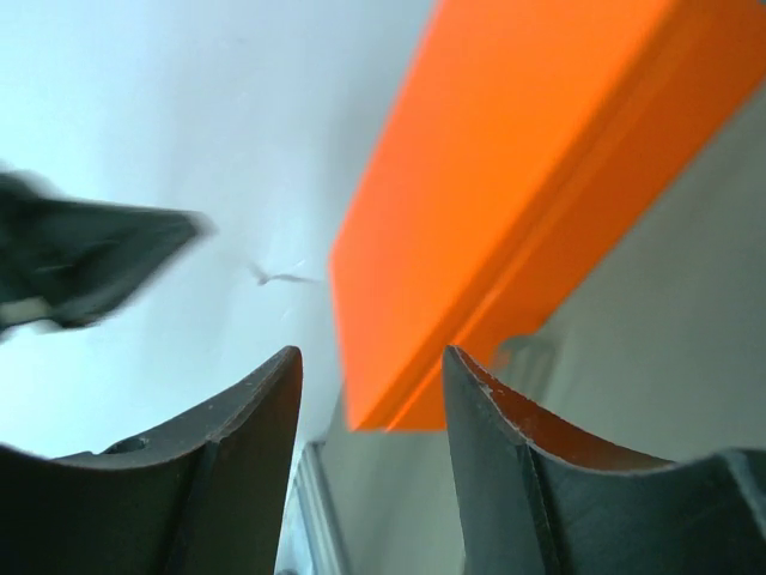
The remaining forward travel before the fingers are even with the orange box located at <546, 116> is five inches.
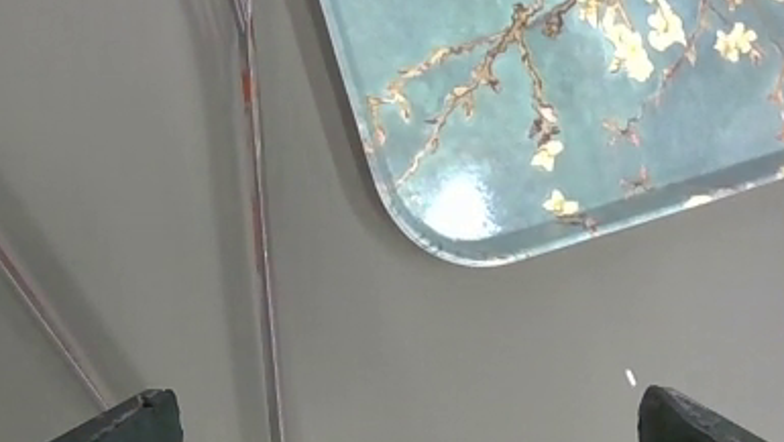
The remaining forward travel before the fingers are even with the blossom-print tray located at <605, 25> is ten inches.
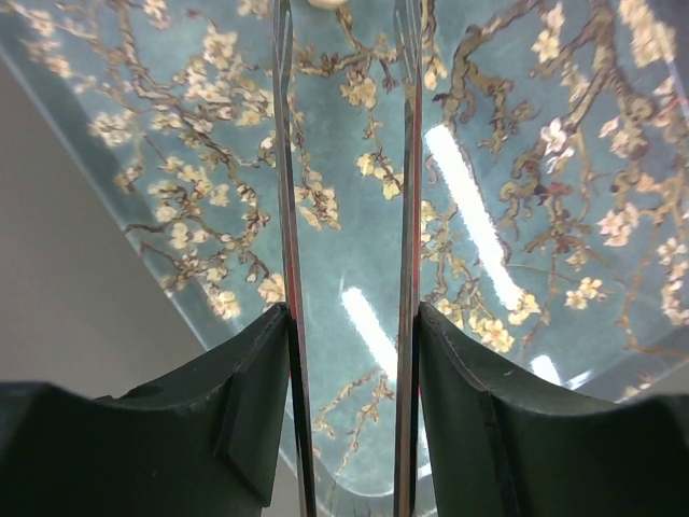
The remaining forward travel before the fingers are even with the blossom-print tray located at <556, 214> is four inches.
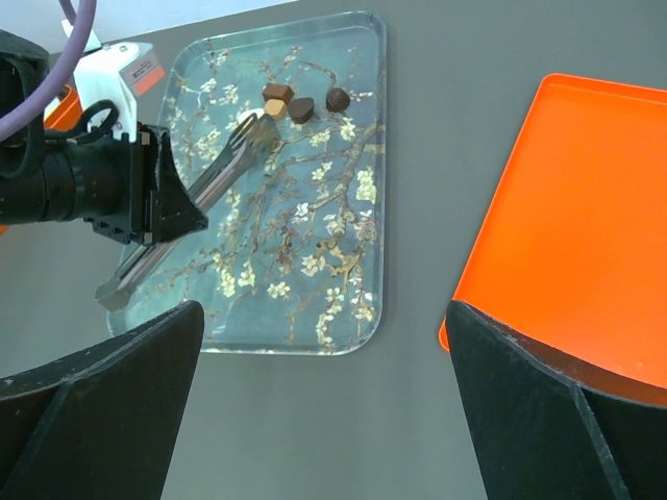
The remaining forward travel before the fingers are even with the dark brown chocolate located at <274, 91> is sixteen inches.
